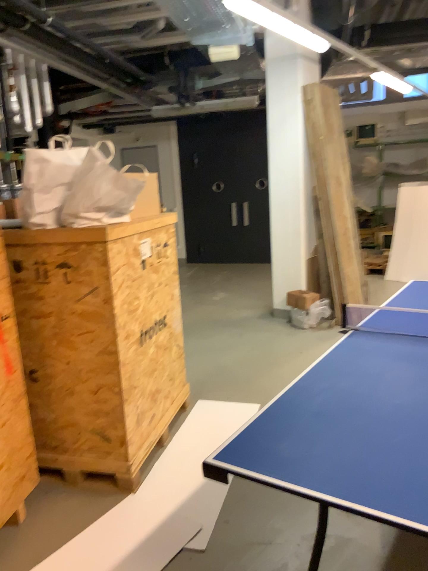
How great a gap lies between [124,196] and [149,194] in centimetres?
60

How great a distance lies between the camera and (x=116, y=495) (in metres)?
2.45

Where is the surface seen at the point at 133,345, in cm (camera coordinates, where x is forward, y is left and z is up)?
(257, 43, -36)

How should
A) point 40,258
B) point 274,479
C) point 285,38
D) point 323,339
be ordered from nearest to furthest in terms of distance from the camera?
point 274,479
point 40,258
point 285,38
point 323,339

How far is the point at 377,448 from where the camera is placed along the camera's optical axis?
1.39 m

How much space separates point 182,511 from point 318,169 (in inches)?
142

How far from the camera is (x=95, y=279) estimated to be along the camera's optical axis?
2287 mm

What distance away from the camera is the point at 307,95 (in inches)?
191

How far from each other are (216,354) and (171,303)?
4.75 ft

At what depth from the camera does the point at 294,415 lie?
1641 mm

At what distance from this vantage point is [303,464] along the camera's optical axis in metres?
1.34

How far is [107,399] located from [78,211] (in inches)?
36.9

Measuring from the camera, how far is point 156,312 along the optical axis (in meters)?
2.90

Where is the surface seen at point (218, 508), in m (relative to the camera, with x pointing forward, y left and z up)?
(2.28, -0.03, -1.10)

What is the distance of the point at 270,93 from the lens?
498 centimetres

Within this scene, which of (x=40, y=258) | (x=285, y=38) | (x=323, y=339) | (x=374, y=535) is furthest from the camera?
(x=323, y=339)

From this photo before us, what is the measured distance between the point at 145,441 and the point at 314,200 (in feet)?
10.3

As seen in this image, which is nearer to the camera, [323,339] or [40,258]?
[40,258]

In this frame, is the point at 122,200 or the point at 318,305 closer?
the point at 122,200

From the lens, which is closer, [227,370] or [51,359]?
[51,359]

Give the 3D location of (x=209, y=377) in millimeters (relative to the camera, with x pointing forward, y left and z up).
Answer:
(3924, 29, -807)

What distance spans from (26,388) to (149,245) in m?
1.03

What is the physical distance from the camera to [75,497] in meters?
2.46
